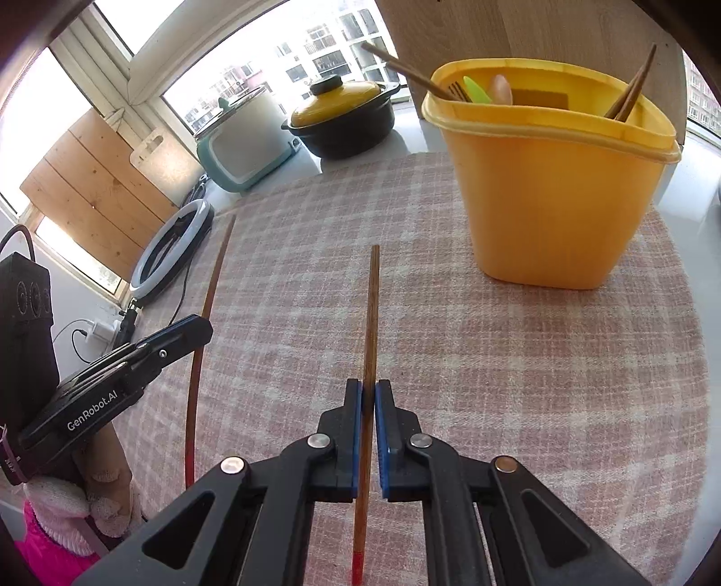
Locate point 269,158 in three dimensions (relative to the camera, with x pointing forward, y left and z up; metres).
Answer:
(0.426, 0.169, 0.281)

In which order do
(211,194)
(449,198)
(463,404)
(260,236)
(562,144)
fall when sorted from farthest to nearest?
1. (211,194)
2. (260,236)
3. (449,198)
4. (463,404)
5. (562,144)

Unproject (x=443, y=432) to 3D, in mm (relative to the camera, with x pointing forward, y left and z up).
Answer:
(163, -52, -77)

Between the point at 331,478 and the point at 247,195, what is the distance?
48.9cm

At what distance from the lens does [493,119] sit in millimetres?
81

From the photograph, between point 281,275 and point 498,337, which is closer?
point 498,337

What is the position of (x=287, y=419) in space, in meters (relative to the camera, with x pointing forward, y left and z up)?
(0.209, 0.061, -0.086)

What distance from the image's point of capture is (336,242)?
0.922ft

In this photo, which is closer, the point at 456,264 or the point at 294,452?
the point at 294,452

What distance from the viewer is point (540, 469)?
4.96 inches

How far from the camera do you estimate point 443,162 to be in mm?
285

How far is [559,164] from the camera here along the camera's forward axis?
0.275ft

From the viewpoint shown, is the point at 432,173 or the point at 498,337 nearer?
the point at 498,337

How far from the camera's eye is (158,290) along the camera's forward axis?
0.397 m

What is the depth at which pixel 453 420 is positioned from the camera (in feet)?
0.540

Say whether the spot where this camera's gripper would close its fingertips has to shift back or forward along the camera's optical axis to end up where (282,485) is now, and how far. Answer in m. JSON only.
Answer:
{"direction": "back", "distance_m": 0.069}

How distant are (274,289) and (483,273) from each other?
206 millimetres

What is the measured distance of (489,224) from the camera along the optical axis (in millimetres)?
147

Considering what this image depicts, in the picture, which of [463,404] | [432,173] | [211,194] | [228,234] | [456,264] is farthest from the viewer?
[211,194]

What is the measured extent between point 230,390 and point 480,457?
22.9 cm

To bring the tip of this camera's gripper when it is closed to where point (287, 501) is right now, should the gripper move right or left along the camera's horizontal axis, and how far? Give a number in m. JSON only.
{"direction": "left", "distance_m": 0.020}

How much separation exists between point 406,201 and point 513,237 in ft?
0.507

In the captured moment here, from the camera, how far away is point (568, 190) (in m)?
0.094

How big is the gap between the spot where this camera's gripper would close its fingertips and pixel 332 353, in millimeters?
96

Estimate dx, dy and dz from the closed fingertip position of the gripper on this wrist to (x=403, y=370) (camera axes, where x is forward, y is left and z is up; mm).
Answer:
(65, -28, -4)

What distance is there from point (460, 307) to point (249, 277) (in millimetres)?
240

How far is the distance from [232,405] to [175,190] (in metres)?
0.651
